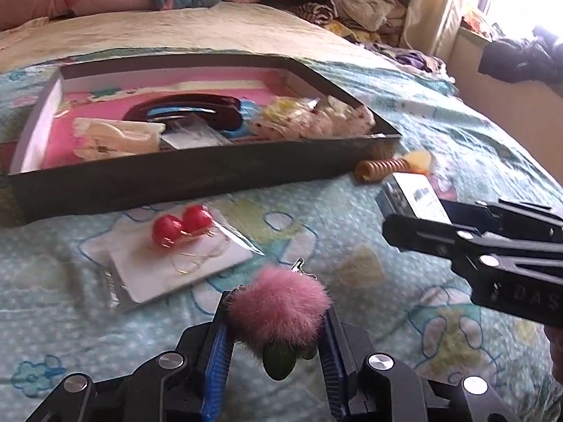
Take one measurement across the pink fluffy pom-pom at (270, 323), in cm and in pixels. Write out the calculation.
True size ≈ 3.1 cm
Edge pixels: (257, 354), (293, 271)
Apparent size = √((293 − 257)² + (354 − 271)²) = 90 px
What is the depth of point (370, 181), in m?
0.25
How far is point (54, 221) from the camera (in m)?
0.16
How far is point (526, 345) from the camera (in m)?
0.17
